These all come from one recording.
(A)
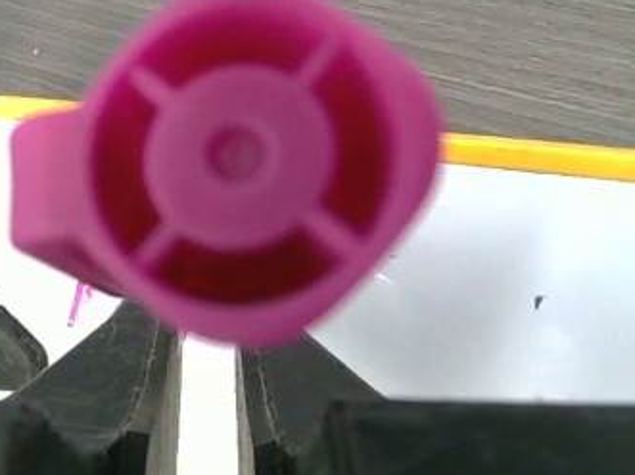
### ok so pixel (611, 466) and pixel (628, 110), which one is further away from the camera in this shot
Pixel (628, 110)

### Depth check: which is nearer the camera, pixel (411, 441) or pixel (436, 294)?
Pixel (411, 441)

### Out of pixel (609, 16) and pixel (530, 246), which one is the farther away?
Pixel (609, 16)

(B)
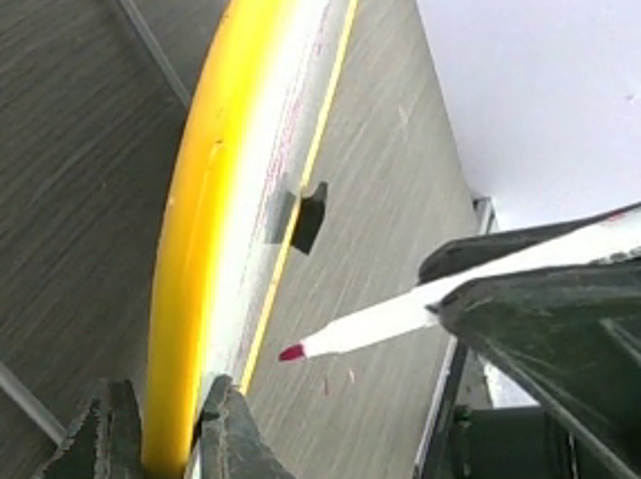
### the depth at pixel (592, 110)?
Approx. 773 millimeters

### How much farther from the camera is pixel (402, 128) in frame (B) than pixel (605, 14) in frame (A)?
328 millimeters

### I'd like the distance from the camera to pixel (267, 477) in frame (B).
Approx. 99 millimeters

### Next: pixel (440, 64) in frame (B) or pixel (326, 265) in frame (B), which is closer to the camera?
Pixel (326, 265) in frame (B)

